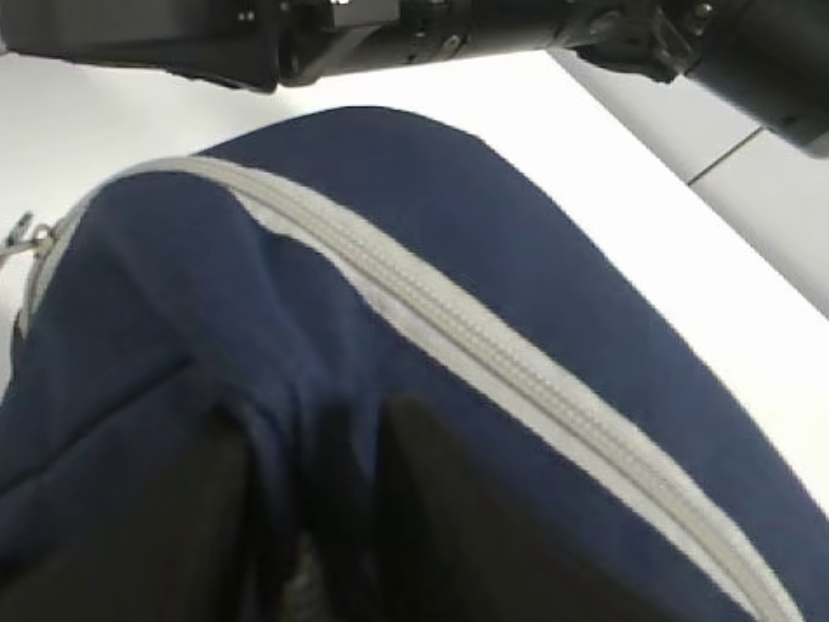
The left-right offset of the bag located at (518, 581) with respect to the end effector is 1.6 cm to the right.
